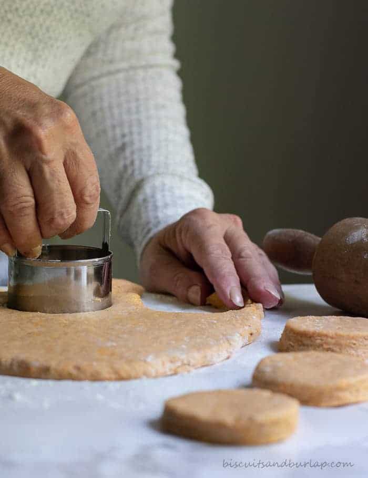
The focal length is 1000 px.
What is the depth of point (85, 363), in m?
0.55
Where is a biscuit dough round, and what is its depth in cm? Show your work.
Pixel: (232, 416)
Endpoints: (162, 416), (297, 416)
Apparent size = 297 − 162 = 135 px
Physical size ≈ 6.6 cm
Distance = focal length × physical size ÷ apparent size = 1000 × 6.6 ÷ 135 = 48.9 cm
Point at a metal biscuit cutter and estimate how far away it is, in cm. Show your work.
Pixel: (63, 277)
Endpoints: (8, 295), (111, 261)
Apparent size = √((111 − 8)² + (295 − 261)²) = 108 px
Physical size ≈ 7.2 cm
Distance = focal length × physical size ÷ apparent size = 1000 × 7.2 ÷ 108 = 66.7 cm
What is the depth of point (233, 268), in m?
0.74
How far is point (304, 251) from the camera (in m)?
0.76
